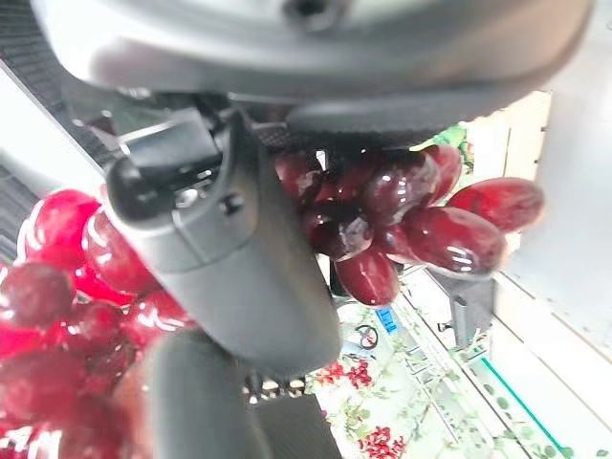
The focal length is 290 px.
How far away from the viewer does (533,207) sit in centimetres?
9.5

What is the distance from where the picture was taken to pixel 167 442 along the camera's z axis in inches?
2.23

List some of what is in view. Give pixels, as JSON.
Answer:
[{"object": "red grapes", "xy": [410, 220]}]

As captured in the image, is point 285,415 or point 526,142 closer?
point 285,415

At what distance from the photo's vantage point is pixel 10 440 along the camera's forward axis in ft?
0.233

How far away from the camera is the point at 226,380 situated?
0.065 m

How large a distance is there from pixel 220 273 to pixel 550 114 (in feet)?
2.063

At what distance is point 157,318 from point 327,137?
0.070 m

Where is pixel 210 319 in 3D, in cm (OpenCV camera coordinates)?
(-2.1, 1.8, 6.3)

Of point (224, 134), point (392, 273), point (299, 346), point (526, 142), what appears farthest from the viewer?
point (526, 142)

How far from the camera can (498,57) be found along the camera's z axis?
47 mm

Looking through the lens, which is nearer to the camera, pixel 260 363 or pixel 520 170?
pixel 260 363

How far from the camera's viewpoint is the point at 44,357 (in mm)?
75

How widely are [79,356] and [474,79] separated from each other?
4.59 inches

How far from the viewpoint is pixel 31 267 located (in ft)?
0.259

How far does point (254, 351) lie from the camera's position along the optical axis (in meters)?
0.070

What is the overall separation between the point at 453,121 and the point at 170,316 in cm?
8.3

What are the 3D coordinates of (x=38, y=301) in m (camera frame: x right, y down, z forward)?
(-0.072, 0.017, 0.077)
